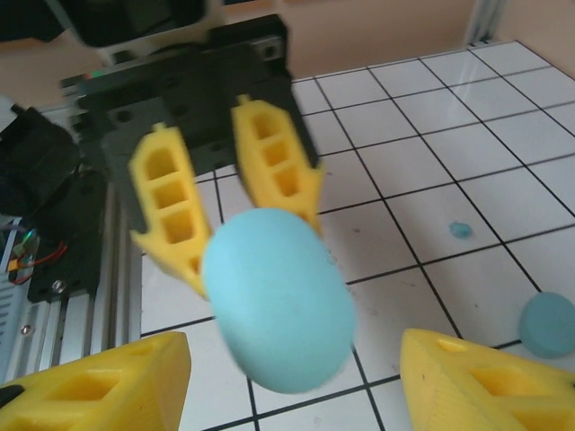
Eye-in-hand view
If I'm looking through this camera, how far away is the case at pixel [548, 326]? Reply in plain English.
Somewhere near 12.2 in.

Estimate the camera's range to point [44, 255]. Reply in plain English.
The camera is 15.9 in from point [44, 255].

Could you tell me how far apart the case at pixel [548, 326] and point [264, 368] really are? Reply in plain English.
Looks like 12.7 in.

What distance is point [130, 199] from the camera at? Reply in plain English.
4.9 in, roughly.

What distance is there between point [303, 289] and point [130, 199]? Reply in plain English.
Best guess: 2.8 in.

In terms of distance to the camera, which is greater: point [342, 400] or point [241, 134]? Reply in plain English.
Farther: point [342, 400]

